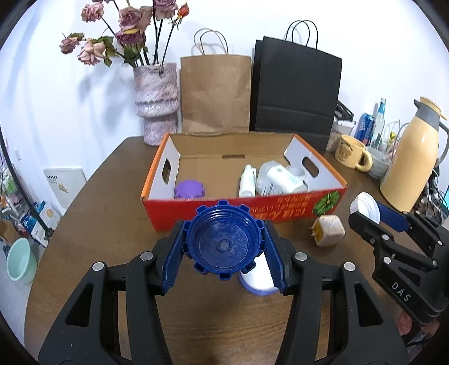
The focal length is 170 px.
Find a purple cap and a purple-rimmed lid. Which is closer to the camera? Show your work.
Purple cap: at (189, 189), depth ≈ 30.0 cm
Purple-rimmed lid: at (257, 280), depth ≈ 18.6 cm
Depths: 18.6 < 30.0
Closer to the camera: purple-rimmed lid
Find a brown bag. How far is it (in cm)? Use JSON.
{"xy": [216, 93], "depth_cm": 44.5}
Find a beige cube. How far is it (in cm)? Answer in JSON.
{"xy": [328, 230], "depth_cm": 21.6}
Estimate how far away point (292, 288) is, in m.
0.062
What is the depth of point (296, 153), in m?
0.404
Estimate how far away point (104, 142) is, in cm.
57.5
